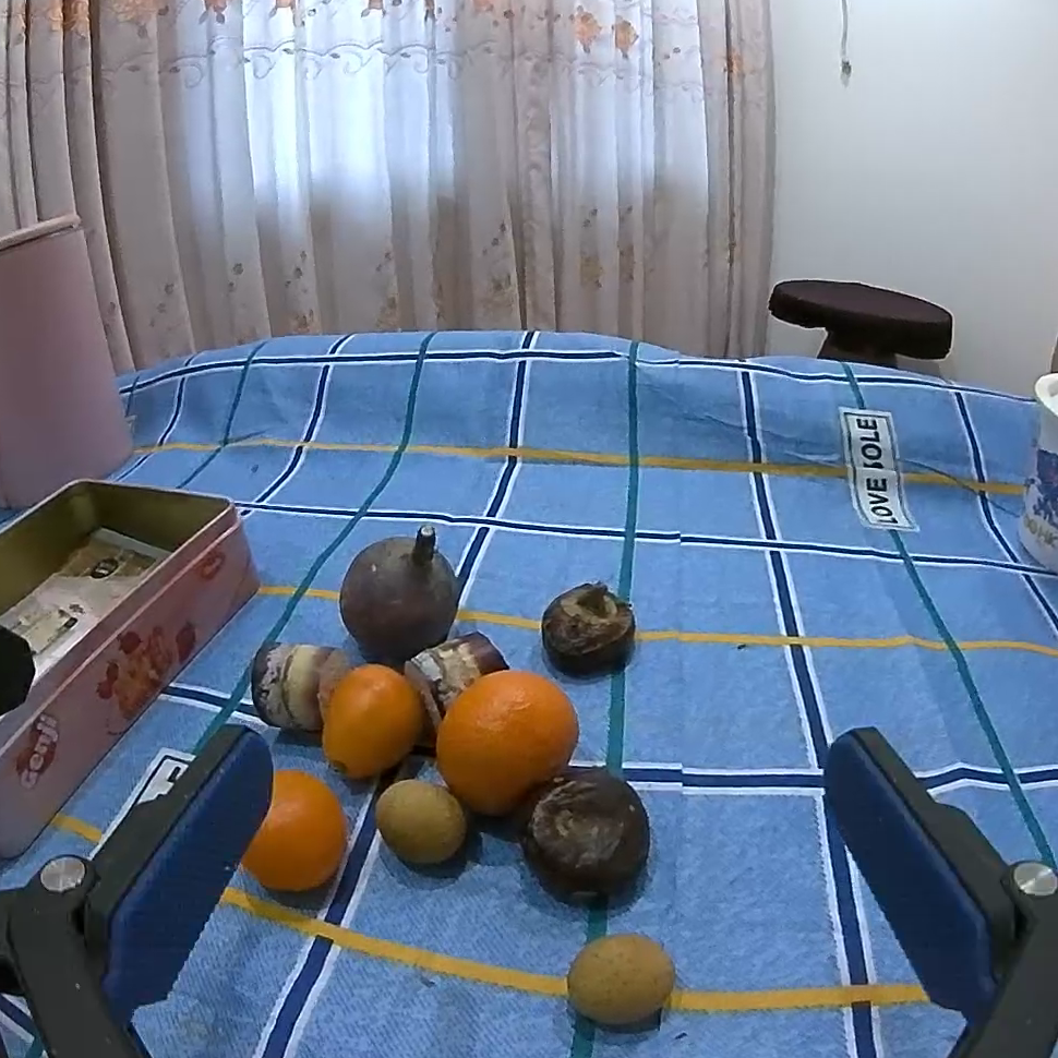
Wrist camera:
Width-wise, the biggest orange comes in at 0.05 m.
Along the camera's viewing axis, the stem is 0.25 m out.
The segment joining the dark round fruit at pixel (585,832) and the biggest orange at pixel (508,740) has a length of 0.04 m.
